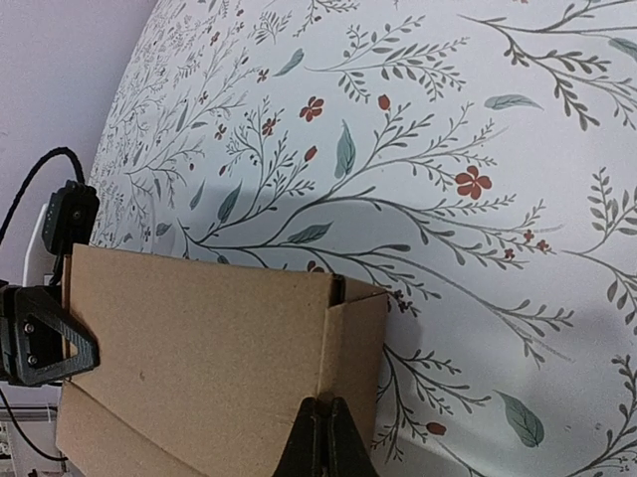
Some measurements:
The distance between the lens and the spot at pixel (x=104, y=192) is 0.44 m.
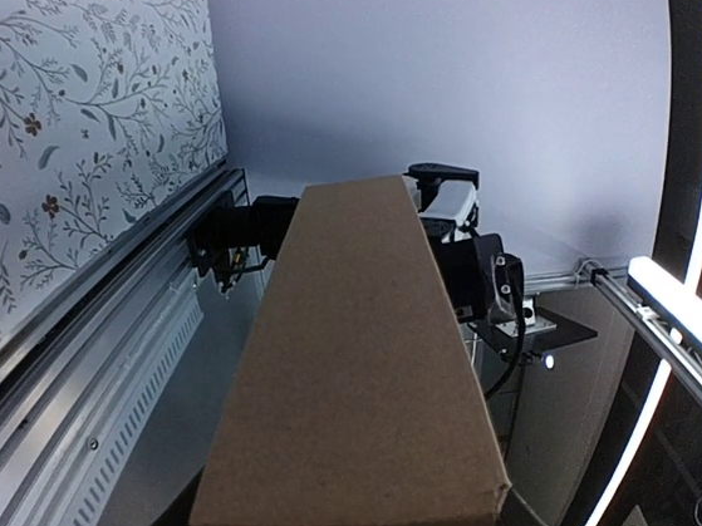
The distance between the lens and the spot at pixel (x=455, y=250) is 0.32 m.
